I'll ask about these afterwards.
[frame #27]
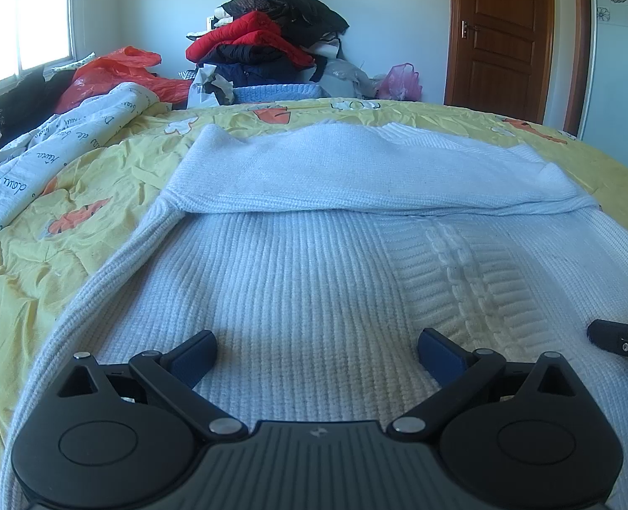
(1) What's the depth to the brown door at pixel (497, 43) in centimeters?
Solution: Approx. 163.8 cm
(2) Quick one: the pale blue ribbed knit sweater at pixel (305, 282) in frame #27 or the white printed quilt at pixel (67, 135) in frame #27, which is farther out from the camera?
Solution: The white printed quilt
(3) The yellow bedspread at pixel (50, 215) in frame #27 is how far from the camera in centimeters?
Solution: Approx. 27.0 cm
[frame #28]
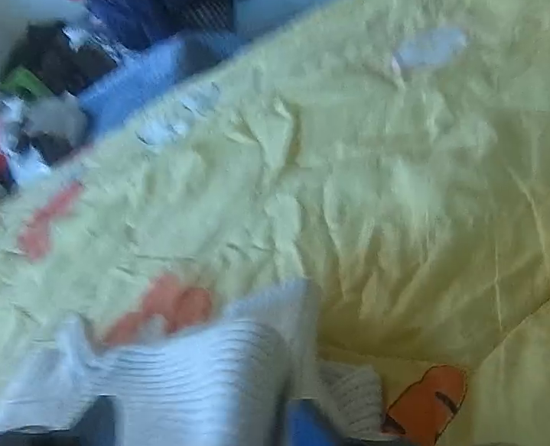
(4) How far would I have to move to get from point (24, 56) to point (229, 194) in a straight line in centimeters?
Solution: Approx. 260.4 cm
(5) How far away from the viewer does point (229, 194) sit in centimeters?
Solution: Approx. 40.9 cm
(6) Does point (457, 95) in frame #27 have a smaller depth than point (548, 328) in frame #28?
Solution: No
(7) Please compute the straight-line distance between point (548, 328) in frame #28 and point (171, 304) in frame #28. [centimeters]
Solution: Approx. 23.8 cm
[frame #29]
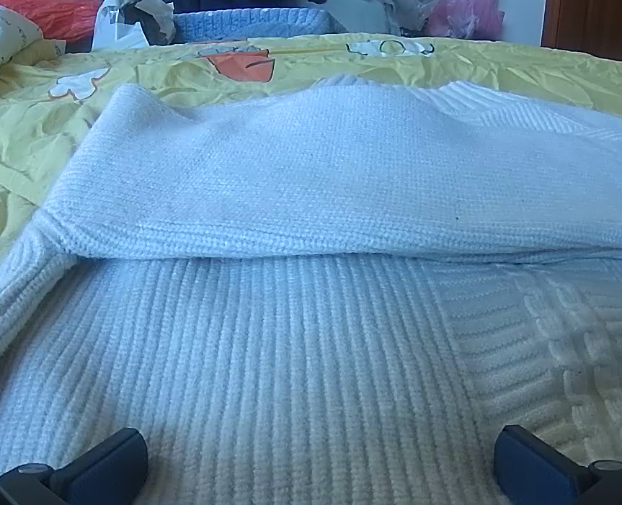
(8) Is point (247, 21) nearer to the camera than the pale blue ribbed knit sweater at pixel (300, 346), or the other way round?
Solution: The pale blue ribbed knit sweater at pixel (300, 346)
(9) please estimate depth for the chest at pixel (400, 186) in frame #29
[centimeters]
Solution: Approx. 24.1 cm
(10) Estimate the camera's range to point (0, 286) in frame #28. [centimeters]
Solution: Approx. 56.4 cm
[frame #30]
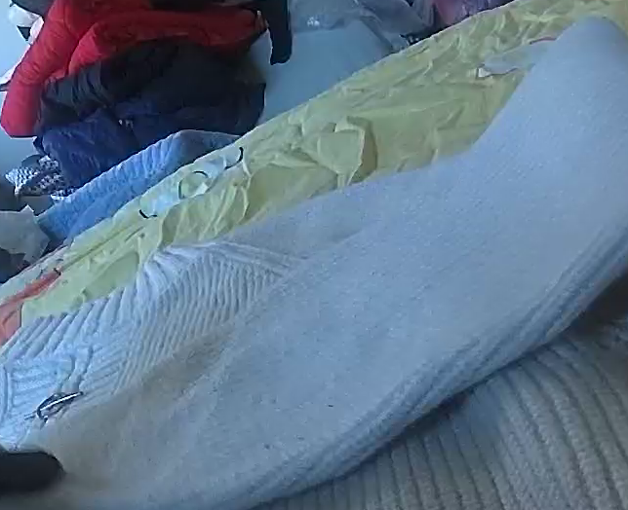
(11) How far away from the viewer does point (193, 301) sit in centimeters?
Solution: Approx. 35.5 cm
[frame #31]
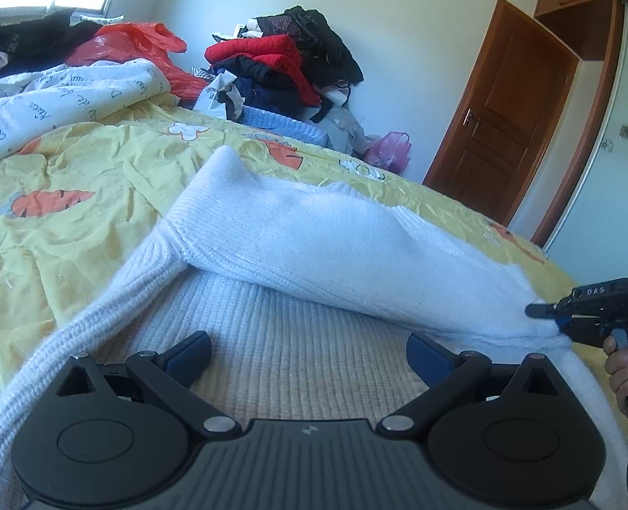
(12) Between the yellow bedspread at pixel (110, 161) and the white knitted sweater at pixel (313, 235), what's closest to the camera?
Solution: The white knitted sweater
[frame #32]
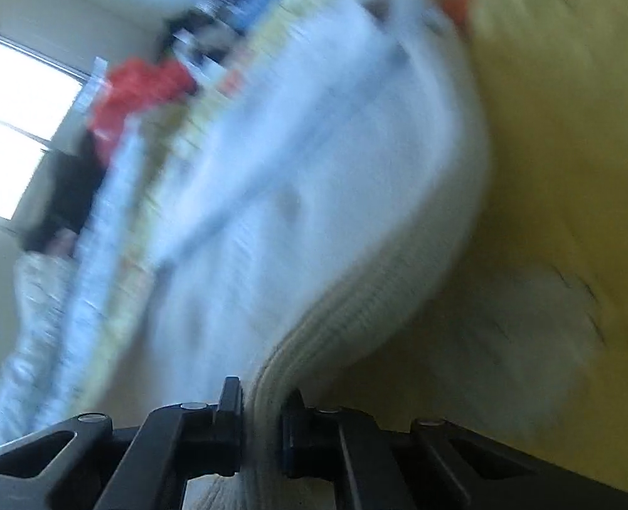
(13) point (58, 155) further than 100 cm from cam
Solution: Yes
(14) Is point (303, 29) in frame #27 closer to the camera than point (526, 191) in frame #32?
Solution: No
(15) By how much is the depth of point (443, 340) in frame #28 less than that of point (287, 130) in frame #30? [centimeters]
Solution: 37.3 cm
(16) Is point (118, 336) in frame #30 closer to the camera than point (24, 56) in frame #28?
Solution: Yes
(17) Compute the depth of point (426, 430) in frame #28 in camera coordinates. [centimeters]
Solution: Approx. 19.4 cm
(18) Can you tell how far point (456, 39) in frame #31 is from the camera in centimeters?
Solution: Approx. 169.8 cm
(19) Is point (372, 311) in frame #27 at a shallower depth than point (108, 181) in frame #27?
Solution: Yes
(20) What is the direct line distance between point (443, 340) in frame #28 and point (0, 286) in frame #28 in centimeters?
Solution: Approx. 50.2 cm
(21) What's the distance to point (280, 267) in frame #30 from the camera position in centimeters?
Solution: Approx. 32.6 cm
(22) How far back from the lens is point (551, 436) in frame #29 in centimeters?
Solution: Approx. 14.3 cm
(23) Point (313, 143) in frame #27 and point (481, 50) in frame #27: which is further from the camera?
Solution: Point (481, 50) in frame #27
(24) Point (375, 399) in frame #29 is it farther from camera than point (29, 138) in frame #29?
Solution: No
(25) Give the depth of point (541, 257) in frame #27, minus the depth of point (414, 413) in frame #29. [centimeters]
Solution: 4.1 cm
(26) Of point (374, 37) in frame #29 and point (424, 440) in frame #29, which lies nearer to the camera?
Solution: Point (424, 440) in frame #29
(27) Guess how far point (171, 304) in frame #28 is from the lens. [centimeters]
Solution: Approx. 35.9 cm
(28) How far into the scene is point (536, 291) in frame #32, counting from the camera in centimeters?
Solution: Approx. 16.8 cm
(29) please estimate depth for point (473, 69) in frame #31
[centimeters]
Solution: Approx. 179.6 cm
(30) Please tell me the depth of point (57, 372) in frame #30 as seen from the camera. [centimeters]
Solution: Approx. 38.5 cm
